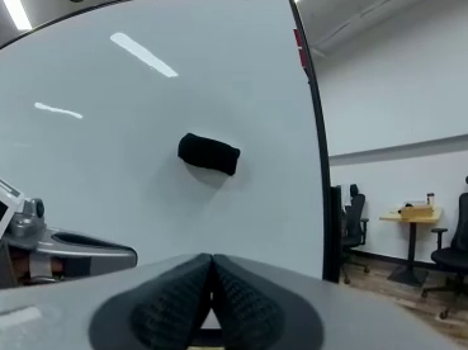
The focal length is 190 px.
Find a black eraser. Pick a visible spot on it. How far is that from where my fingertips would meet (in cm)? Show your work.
Where the fingertips would meet: at (201, 250), depth ≈ 10.7 cm
Black eraser: at (209, 154), depth ≈ 35.6 cm
Ahead = object depth − fingertip depth = 35.6 − 10.7 = 24.9 cm
Right of the fingertips ≈ 0.1 cm
Down from the fingertips ≈ -6.5 cm
Distance = √(ahead² + right² + down²) = √(24.9² + 0.1² + (-6.5)²) = 25.7 cm
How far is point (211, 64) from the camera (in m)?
0.419
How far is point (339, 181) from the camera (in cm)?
241.0
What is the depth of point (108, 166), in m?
0.397
